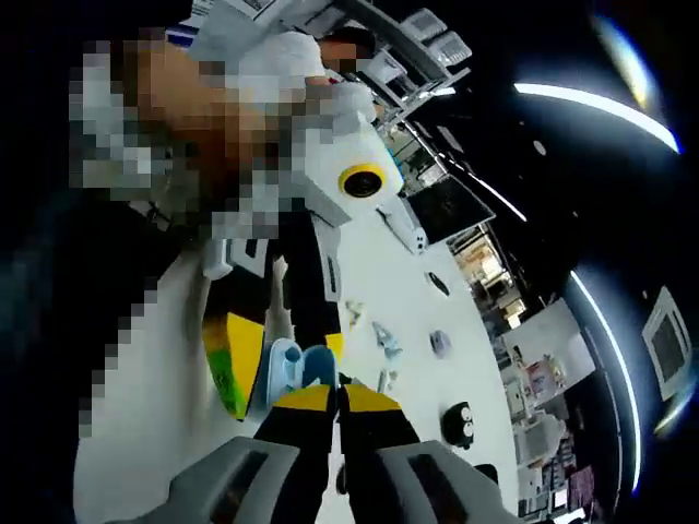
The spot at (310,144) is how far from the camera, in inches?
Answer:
4.1 inches
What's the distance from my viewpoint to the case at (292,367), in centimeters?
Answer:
11.9 centimeters
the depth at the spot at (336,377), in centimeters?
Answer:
12.0 centimeters
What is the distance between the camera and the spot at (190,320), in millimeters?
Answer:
120 millimeters
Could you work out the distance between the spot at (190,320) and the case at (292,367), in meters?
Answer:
0.070 meters
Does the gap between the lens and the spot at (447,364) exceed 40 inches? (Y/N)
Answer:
N
